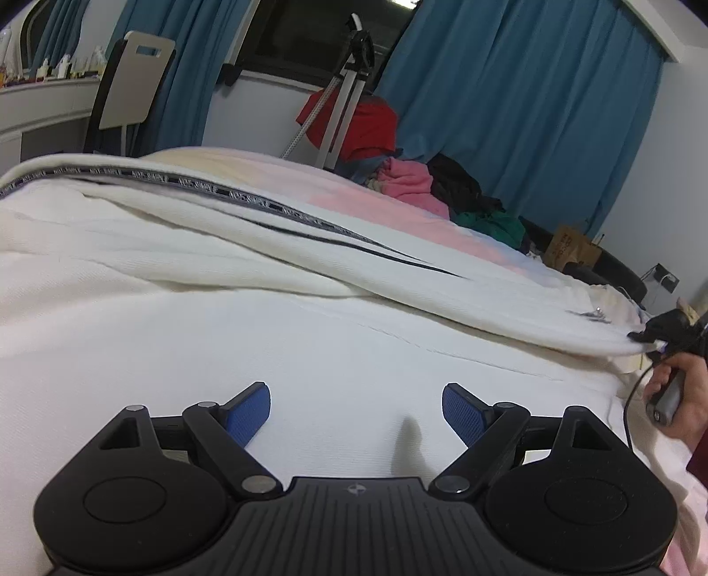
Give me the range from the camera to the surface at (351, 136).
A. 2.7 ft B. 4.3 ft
B.
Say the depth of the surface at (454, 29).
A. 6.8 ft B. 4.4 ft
B.
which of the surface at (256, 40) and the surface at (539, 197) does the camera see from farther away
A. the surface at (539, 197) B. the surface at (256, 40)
A.
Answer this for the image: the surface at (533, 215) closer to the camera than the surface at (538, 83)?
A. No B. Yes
A.
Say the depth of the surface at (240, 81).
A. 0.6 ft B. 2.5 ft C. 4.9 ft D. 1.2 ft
C.
